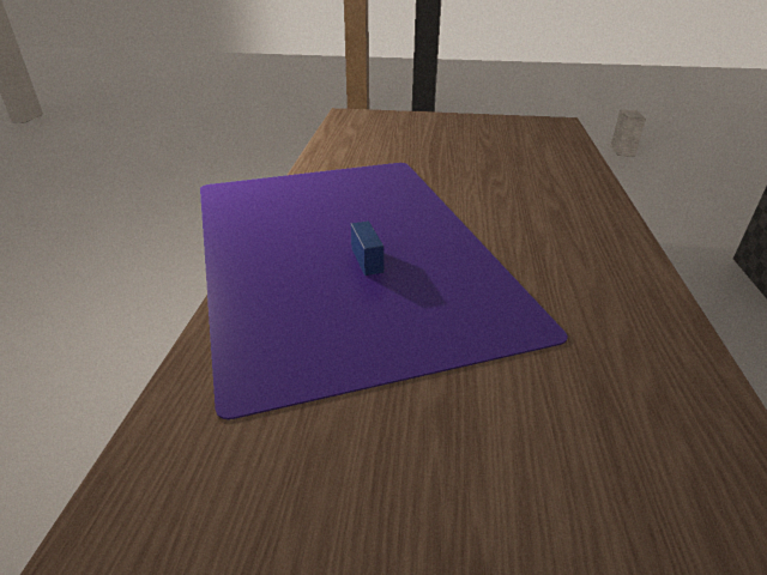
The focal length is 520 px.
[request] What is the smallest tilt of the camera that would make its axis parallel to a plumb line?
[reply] 55°.
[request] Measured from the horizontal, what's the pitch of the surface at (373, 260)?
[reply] 90°.
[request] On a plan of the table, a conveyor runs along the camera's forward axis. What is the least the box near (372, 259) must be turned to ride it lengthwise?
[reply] 17°.
